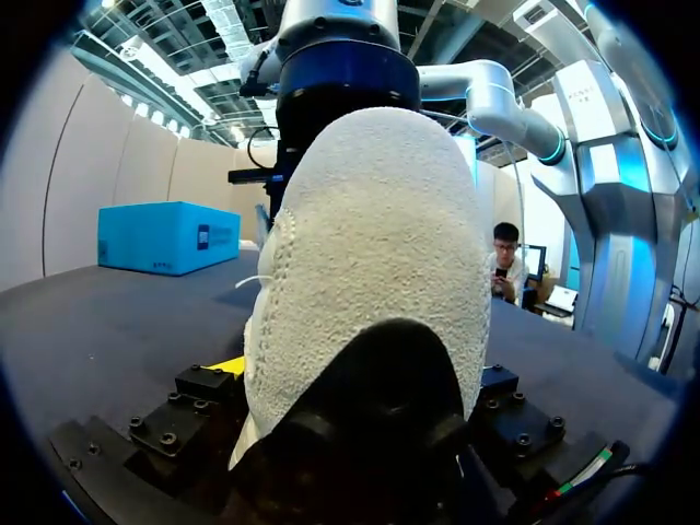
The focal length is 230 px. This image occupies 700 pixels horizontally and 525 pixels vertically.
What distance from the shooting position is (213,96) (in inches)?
139.37

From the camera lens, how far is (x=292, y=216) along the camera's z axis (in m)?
0.067

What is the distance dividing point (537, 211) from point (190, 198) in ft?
13.757

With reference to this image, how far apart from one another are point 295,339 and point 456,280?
4.9 cm

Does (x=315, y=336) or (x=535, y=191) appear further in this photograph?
(x=535, y=191)

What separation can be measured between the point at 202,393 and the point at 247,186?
2830 millimetres

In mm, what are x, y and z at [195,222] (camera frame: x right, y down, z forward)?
(-316, -93, 396)

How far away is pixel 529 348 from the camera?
182 mm

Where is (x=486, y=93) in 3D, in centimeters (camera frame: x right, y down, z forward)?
(29.0, -36.7, 31.7)

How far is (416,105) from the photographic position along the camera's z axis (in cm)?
7.6

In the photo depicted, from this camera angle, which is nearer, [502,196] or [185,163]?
[185,163]

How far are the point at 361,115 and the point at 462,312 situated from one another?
73 millimetres

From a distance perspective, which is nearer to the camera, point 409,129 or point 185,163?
point 409,129

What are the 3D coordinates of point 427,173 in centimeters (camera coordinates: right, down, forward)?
(2.5, -3.0, 6.7)

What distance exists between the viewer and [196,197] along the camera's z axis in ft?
6.957

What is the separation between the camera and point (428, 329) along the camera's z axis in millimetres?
57

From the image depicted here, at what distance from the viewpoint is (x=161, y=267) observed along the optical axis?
339 millimetres

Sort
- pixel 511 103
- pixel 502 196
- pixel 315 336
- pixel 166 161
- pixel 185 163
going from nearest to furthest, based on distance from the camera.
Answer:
pixel 315 336
pixel 511 103
pixel 166 161
pixel 185 163
pixel 502 196

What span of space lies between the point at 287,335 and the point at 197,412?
48 millimetres

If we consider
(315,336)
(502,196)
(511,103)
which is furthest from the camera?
(502,196)

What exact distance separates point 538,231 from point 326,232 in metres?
3.200

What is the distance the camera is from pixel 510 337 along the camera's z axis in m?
0.216

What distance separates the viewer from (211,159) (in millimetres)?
2140
